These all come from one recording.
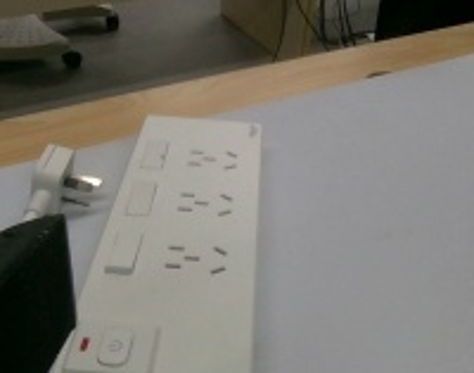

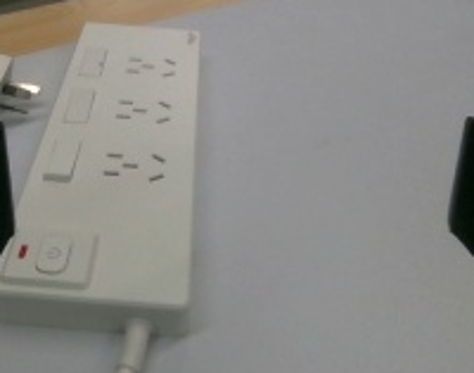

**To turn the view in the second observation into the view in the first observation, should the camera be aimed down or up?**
up

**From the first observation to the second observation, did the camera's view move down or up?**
down

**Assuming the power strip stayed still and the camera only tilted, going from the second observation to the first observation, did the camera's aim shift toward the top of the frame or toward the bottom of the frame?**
toward the top of the frame

